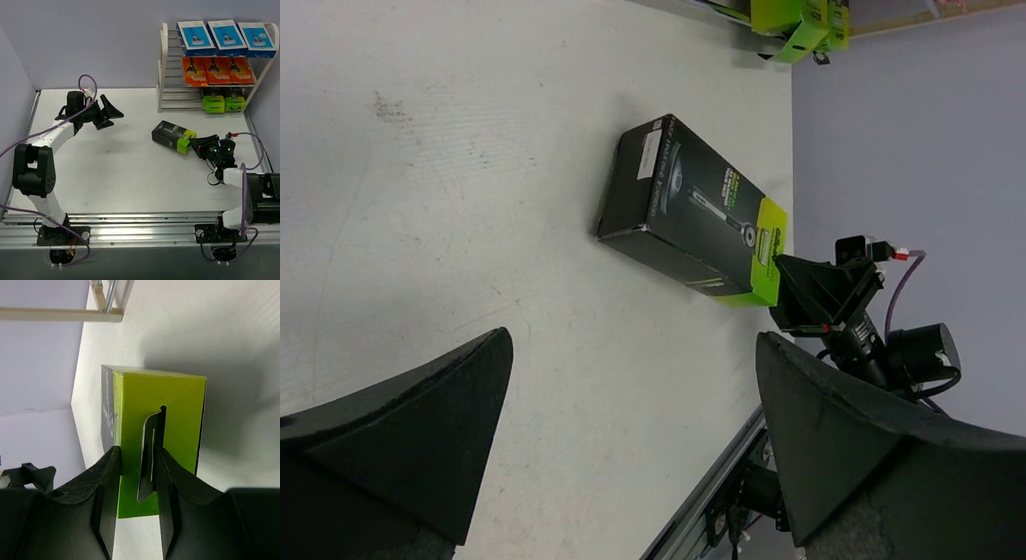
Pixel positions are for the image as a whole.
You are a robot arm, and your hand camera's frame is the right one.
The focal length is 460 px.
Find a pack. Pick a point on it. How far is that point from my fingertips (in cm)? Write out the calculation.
Where the fingertips would meet: pixel (635, 338), depth ≈ 14.9 cm
Pack: pixel (689, 217), depth ≈ 34.9 cm
Ahead = object depth − fingertip depth = 34.9 − 14.9 = 20.0 cm
Right of the fingertips ≈ 3.4 cm
Down from the fingertips ≈ -6.8 cm
Straight-line distance = √(ahead² + right² + down²) = √(20.0² + 3.4² + (-6.8)²) = 21.4 cm
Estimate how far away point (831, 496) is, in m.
0.088
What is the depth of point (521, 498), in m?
0.333
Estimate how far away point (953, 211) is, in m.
0.676
